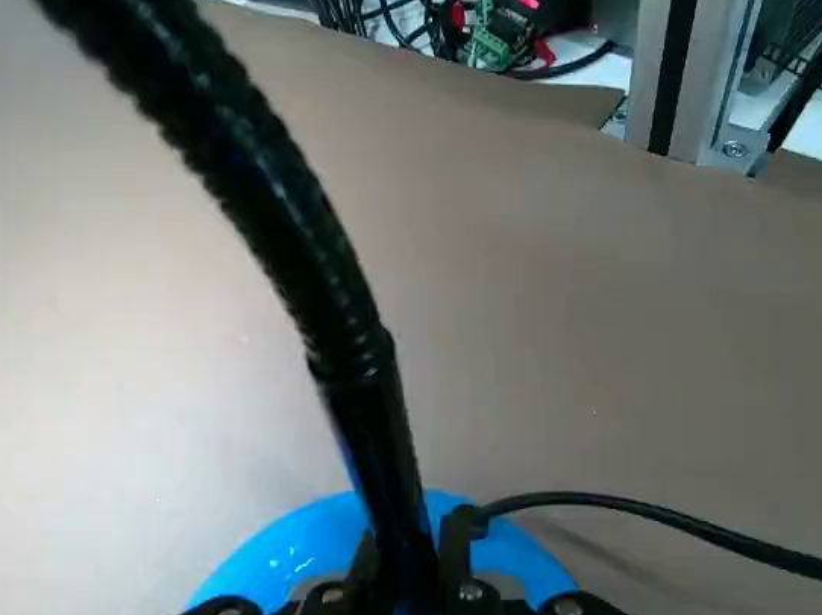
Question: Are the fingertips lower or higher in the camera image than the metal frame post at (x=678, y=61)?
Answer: Lower

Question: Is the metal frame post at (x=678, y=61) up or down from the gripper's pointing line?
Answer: Up

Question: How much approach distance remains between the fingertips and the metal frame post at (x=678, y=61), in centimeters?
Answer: Roughly 11.6 cm

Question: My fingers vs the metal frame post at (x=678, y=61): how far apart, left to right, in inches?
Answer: 4.1 in right

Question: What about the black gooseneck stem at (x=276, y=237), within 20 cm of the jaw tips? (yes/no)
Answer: Yes

